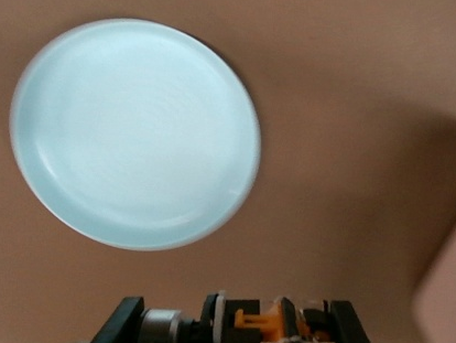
How wide is the blue plate at pixel <134, 135>, so I know how far to open the claw? No need to be exact.
19 cm
